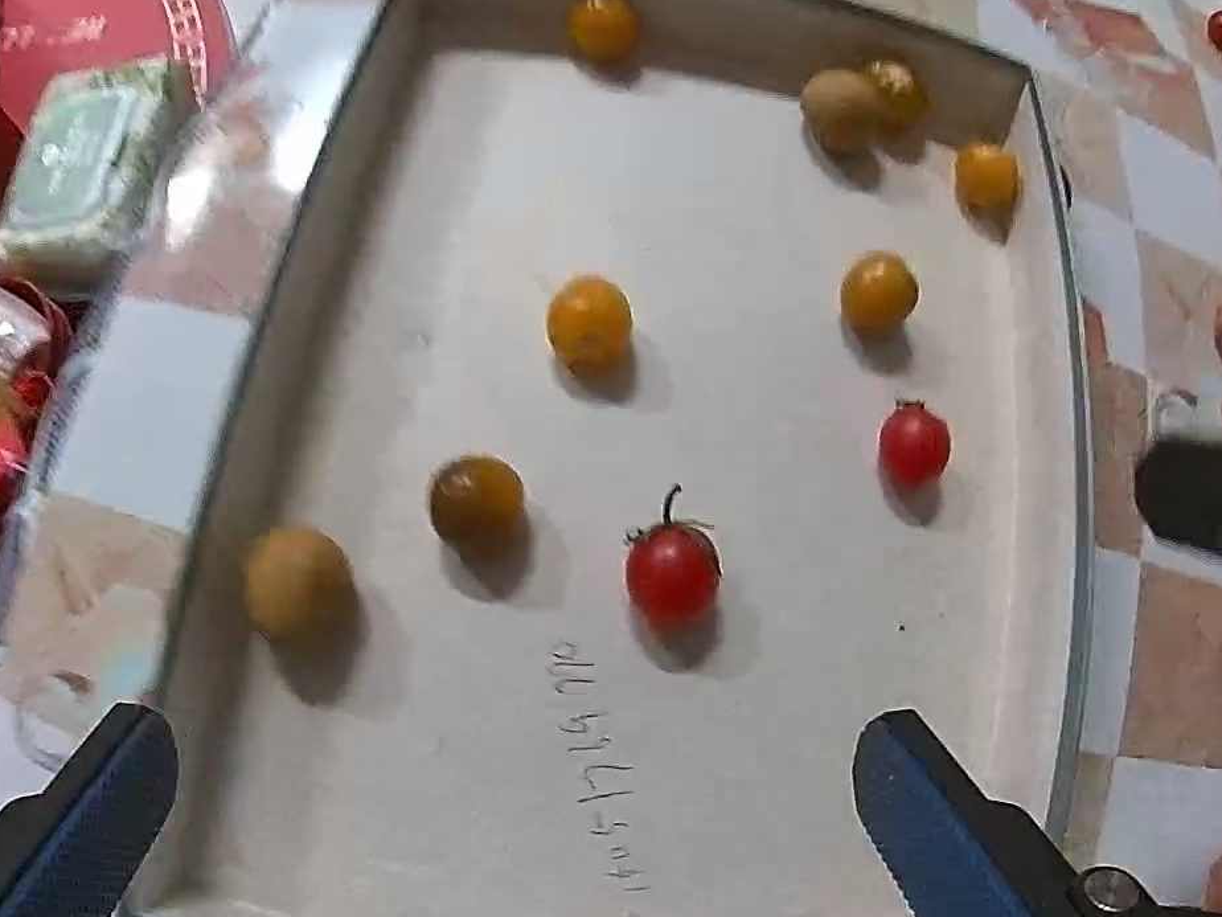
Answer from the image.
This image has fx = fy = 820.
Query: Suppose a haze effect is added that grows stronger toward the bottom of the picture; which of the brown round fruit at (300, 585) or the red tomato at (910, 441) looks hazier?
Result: the brown round fruit
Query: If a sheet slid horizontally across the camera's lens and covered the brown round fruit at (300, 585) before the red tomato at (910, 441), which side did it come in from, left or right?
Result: left
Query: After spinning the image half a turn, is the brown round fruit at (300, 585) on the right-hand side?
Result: yes
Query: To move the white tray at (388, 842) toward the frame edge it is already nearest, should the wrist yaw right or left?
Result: right
